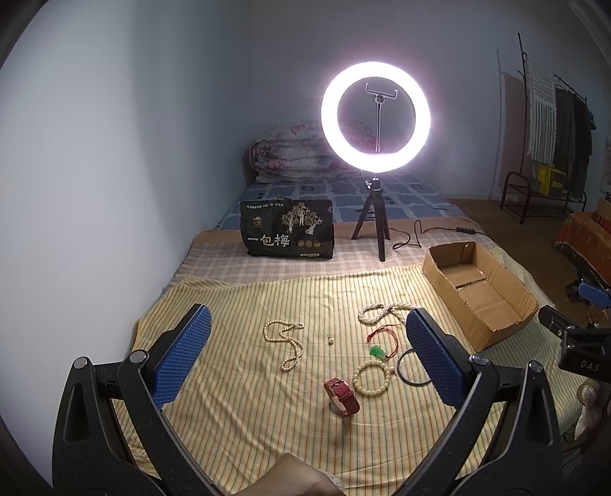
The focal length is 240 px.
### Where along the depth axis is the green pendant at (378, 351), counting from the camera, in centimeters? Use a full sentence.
The distance from the camera to the green pendant at (378, 351) is 34.0 cm.

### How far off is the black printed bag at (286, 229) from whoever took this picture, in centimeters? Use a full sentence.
The range from the camera to the black printed bag at (286, 229) is 58.2 cm.

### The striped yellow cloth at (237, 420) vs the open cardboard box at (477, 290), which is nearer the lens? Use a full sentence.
Looking at the striped yellow cloth at (237, 420) and the open cardboard box at (477, 290), what sits nearer the lens is the striped yellow cloth.

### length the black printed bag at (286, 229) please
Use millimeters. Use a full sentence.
The real-world length of the black printed bag at (286, 229) comes to approximately 242 mm.

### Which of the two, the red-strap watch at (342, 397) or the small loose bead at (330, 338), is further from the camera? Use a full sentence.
In this photo, of the red-strap watch at (342, 397) and the small loose bead at (330, 338), the more distant one is the small loose bead.

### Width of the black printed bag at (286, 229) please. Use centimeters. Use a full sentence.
For the black printed bag at (286, 229), the width is 14.7 cm.

